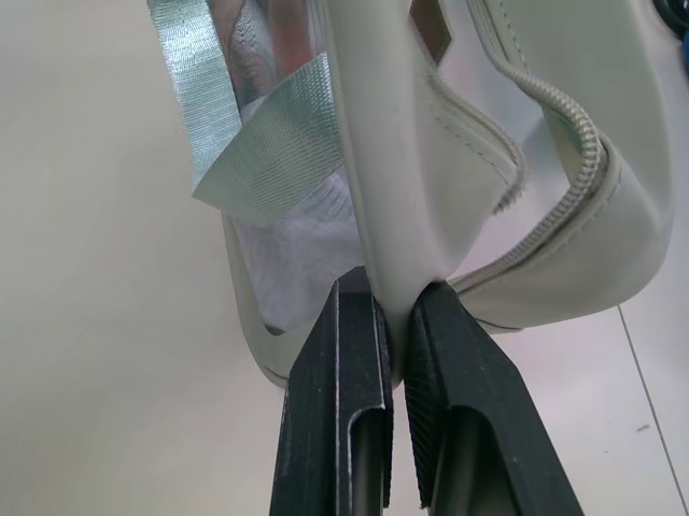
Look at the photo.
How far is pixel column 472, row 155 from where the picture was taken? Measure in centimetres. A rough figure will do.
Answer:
I'd say 9 cm.
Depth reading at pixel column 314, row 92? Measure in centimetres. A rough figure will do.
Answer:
The depth is 9 cm.
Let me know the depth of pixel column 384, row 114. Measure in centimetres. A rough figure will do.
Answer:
The depth is 7 cm.
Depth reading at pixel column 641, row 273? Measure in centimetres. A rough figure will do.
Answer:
Estimated at 9 cm.
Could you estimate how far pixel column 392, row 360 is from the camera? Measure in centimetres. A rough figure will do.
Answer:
The depth is 8 cm.
